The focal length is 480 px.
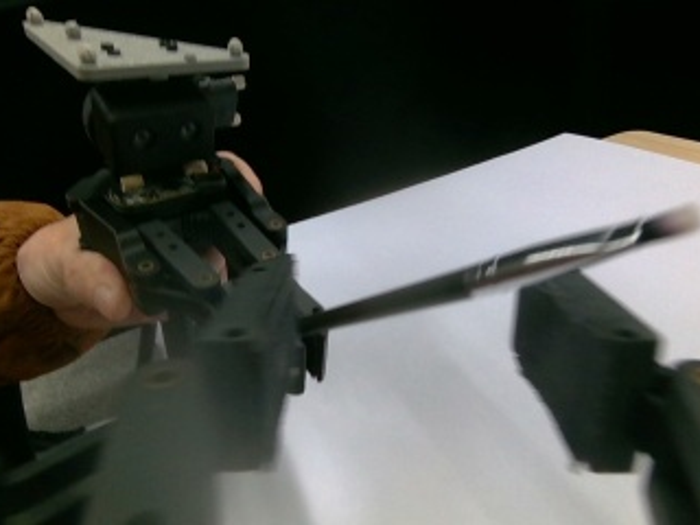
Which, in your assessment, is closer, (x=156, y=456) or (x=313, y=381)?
(x=156, y=456)

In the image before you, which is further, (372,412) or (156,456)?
(372,412)

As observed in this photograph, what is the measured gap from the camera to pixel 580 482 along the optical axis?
0.659 ft

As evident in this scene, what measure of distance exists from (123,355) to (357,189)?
110.0cm

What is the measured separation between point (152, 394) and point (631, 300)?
0.301m

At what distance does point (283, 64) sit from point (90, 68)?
0.655 m

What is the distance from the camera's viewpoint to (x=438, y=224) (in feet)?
1.447

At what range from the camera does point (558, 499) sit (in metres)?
0.197

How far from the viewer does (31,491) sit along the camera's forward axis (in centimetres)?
6.5

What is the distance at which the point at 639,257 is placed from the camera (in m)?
0.327

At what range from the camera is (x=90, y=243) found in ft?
0.639

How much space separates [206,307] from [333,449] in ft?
0.410

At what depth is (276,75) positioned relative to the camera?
2.520ft

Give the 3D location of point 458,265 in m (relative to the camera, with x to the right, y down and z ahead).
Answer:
(0.085, 0.003, 0.372)

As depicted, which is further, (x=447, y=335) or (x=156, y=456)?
(x=447, y=335)

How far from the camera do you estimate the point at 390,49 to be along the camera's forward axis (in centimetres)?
79.9

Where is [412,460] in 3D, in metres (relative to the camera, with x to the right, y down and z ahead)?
(0.031, 0.097, 0.231)
